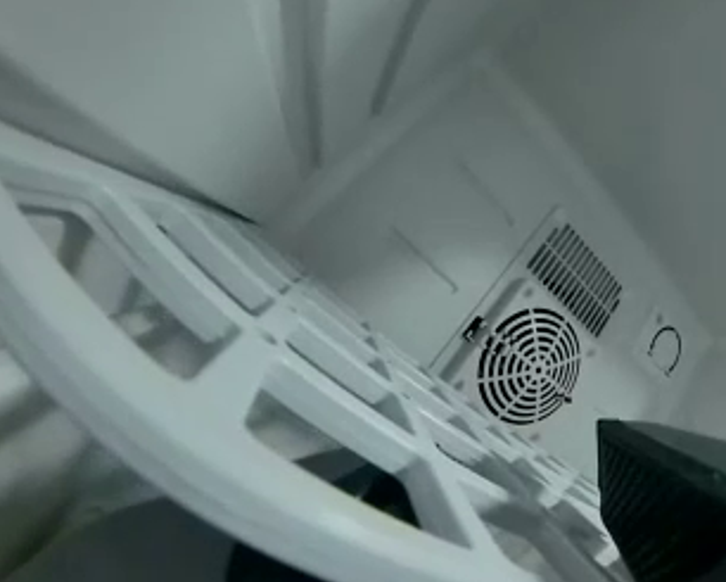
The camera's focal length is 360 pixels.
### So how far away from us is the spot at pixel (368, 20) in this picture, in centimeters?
7.5 cm

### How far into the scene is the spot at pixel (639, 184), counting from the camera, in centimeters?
17.8 cm

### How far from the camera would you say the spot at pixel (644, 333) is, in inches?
9.0 in

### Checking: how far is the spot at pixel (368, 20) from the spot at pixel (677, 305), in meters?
0.323 m

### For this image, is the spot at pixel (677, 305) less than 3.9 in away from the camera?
no

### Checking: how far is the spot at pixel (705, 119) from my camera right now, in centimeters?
10.6 cm

